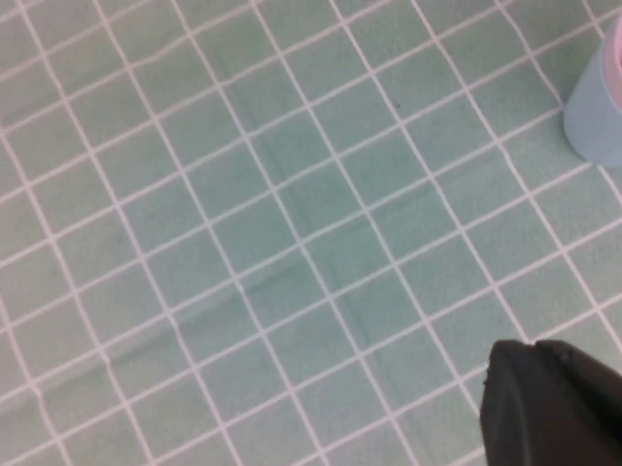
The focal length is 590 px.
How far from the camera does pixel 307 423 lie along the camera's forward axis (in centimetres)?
30.1

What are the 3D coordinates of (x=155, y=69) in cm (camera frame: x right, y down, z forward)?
(-8.8, -10.0, 34.6)

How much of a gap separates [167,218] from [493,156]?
180 mm

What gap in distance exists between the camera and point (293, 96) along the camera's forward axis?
1.095 ft

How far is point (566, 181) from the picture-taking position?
12.26 inches

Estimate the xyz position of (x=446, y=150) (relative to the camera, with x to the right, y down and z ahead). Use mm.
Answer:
(77, -49, 320)

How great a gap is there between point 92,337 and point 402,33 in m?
0.241

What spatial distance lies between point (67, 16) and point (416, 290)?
264 millimetres

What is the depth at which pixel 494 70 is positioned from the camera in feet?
1.071

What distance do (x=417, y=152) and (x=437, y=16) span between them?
0.082 metres

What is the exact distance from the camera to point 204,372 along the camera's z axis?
0.310 meters

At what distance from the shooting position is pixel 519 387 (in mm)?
93

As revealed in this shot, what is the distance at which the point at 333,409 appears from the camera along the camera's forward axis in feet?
0.986

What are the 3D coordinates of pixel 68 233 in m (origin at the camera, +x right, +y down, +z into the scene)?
(-0.132, -0.004, 0.332)

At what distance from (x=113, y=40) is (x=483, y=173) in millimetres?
228

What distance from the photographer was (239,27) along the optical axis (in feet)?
1.133

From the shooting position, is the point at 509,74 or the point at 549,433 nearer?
the point at 549,433

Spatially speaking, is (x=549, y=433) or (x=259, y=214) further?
(x=259, y=214)

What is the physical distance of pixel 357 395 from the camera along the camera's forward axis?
11.84 inches

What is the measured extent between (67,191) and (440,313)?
21.7 cm
